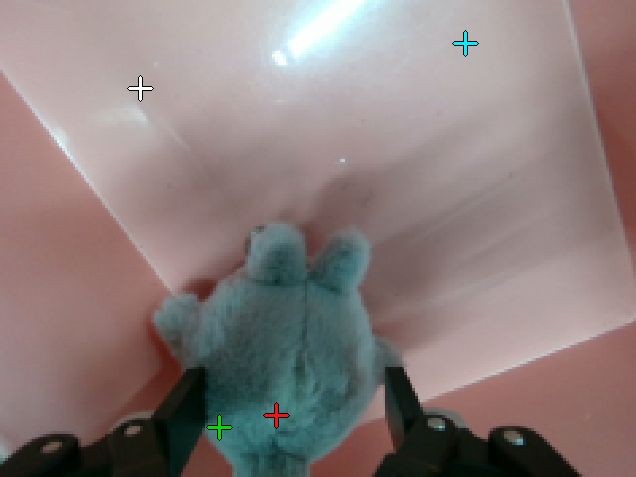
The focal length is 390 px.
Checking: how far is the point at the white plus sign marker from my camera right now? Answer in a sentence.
Seen from the camera, the point at the white plus sign marker lies at a depth of 165 mm.
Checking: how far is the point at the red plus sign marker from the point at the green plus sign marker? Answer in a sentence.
A string stretched from the point at the red plus sign marker to the point at the green plus sign marker would measure 23 mm.
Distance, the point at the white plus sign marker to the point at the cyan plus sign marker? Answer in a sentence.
The distance from the point at the white plus sign marker to the point at the cyan plus sign marker is 138 mm.
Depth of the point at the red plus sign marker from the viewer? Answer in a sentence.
The distance between the camera and the point at the red plus sign marker comes out to 144 mm.
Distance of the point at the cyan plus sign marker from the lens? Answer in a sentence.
The z-distance from the camera to the point at the cyan plus sign marker is 156 mm.
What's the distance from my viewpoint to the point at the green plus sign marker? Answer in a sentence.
Relative to the camera, the point at the green plus sign marker sits at a depth of 147 mm.
